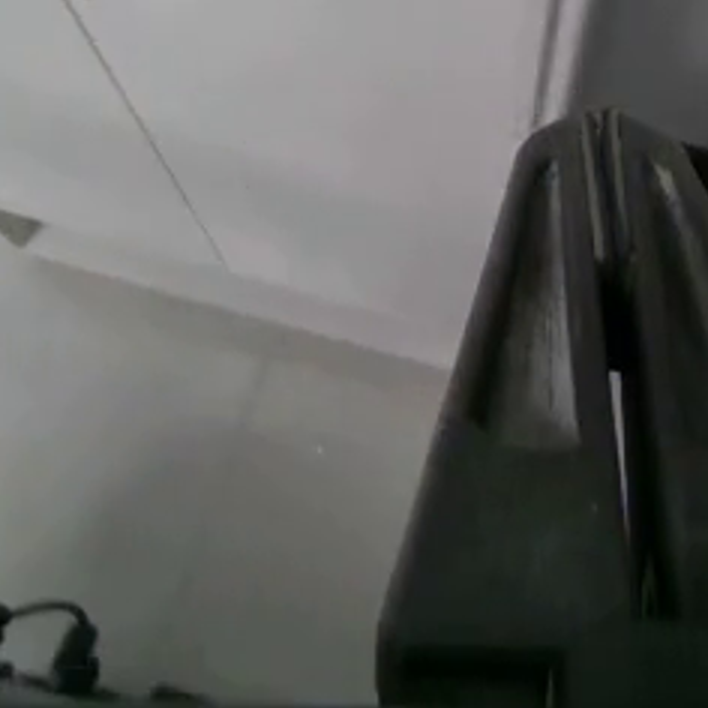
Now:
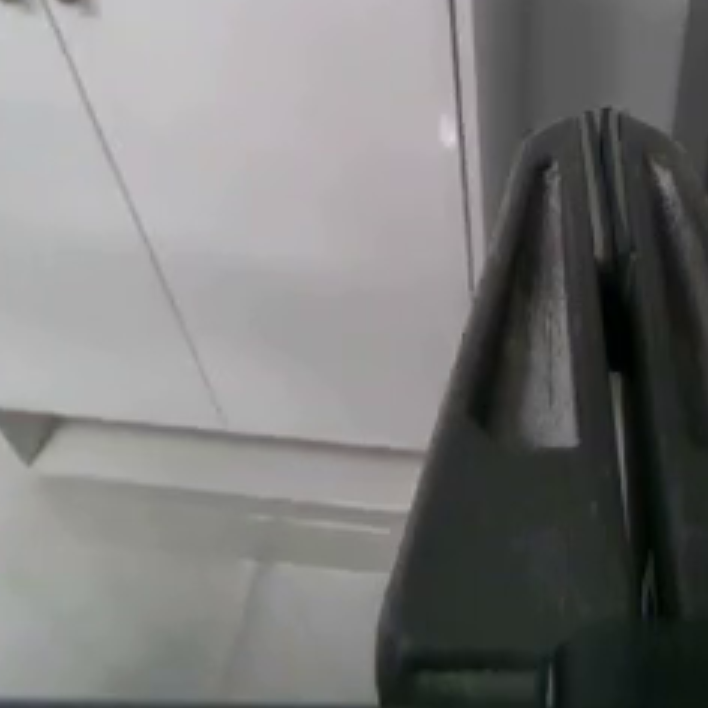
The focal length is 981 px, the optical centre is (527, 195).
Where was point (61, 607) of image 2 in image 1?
[53, 397]
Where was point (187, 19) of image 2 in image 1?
out of view
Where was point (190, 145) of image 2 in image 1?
[192, 55]
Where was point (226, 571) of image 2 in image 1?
[217, 387]
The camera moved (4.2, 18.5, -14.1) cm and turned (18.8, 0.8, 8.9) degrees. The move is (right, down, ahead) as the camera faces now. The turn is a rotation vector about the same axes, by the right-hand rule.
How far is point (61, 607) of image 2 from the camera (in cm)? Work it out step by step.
Same point in image 1: (53, 397)
Lens distortion: small
Without the rotation = (53, 397) rotated by (-18.8, -0.8, -8.9) degrees = (33, 863)
Parallax in y = 863 − 607 = 256 px
Pixels from centre = 863 − 195 = 668 px
Depth = (focal length × move down − pixels from centre × move ahead) / parallax = (981 × 18.5 − 668 × (-14.1)) / 256 = (18148.5 − (-9418.8)) / 256 = 27567.3 / 256 = 107.7 cm
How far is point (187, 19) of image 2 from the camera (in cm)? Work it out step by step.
Same point in image 1: out of view, so can't triangulate
Estimated depth ≈ 65.4 cm
